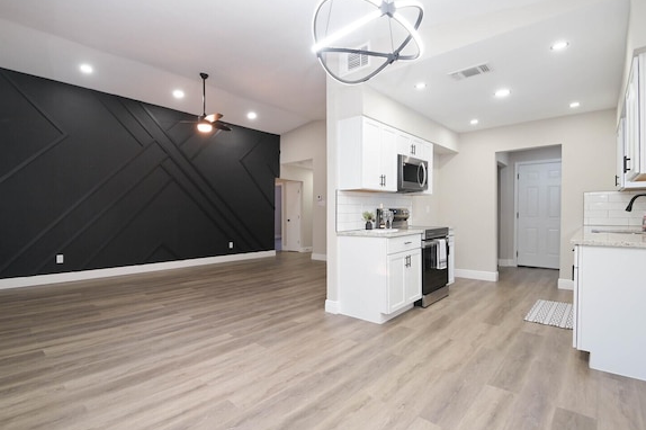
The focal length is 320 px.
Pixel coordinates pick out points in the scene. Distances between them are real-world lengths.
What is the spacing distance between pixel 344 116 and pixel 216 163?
4.54 m

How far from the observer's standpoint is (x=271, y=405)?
6.45ft

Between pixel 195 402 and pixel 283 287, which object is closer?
pixel 195 402

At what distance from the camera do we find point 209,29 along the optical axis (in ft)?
12.3

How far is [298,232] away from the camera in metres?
9.94

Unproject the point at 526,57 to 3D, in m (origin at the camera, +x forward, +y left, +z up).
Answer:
(3.18, -1.96, 1.52)

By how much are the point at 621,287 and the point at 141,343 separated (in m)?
3.88

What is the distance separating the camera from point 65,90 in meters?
5.36

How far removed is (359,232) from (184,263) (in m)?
4.78

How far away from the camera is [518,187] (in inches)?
270

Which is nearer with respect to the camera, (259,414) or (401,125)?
(259,414)

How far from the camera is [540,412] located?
6.34 feet

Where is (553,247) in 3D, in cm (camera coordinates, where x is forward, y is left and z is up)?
(652, -454, -64)

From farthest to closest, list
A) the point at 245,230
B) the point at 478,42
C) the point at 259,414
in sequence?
the point at 245,230 > the point at 478,42 > the point at 259,414

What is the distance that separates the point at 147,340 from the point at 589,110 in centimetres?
644

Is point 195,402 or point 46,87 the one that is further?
point 46,87

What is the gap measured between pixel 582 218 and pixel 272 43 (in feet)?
16.7

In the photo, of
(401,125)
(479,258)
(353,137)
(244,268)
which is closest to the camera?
(353,137)

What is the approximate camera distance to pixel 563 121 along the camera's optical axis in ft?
16.8

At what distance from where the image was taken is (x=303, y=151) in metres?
8.51

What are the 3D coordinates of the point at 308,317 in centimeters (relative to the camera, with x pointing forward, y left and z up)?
(362, 16, -115)

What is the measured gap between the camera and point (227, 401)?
2007 mm

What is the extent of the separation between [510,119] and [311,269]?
446 cm
